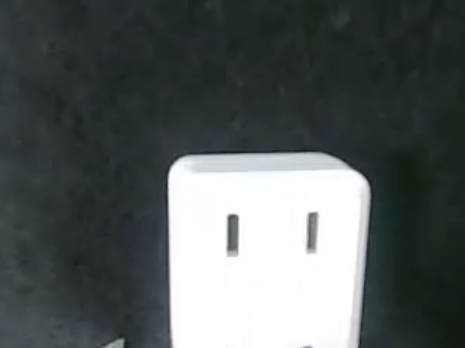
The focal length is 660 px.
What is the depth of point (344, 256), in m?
0.11
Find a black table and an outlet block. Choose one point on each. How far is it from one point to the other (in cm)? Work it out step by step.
Black table: pixel (6, 7), depth ~ 11.7 cm
Outlet block: pixel (266, 256), depth ~ 10.8 cm
Offset in the image plane ~ 6.3 cm
Depth offset = 11.7 - 10.8 = 0.9 cm
Straight-line distance = sqrt(offset in the image plane**2 + depth offset**2) = sqrt(6.3**2 + 0.9**2) = 6.4 cm
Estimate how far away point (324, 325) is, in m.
0.11
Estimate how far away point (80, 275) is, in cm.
13.0
